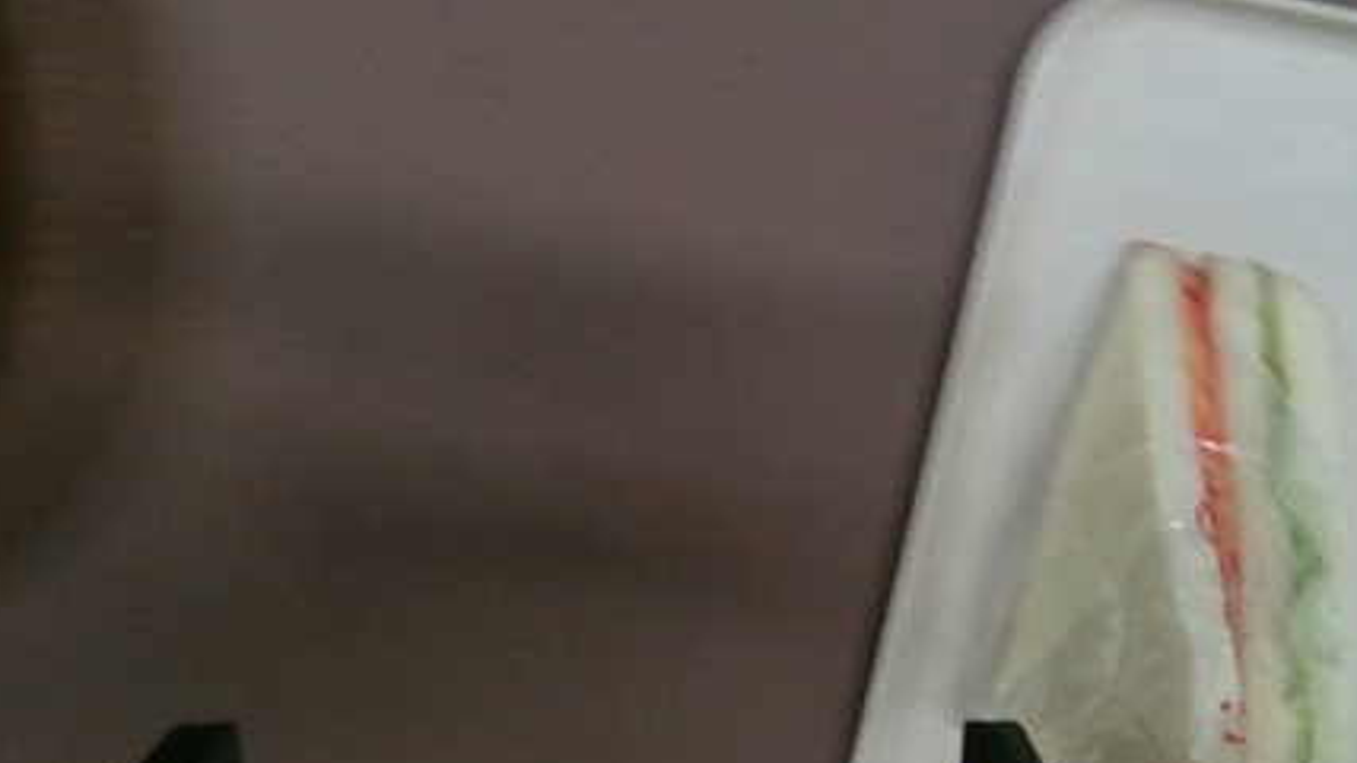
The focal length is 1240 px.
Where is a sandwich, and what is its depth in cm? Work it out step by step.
Position in the image: (1212, 557)
Edge pixels: (1022, 580), (1342, 558)
Size in pixels = sqrt((1342 - 1022)**2 + (580 - 558)**2) = 321 px
Physical size ~ 8.4 cm
Distance from the camera = focal length * physical size / size in pixels = 1240 * 8.4 / 321 = 32.4 cm
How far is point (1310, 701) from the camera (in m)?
0.323
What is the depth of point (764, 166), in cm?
34.2
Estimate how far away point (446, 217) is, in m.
0.358
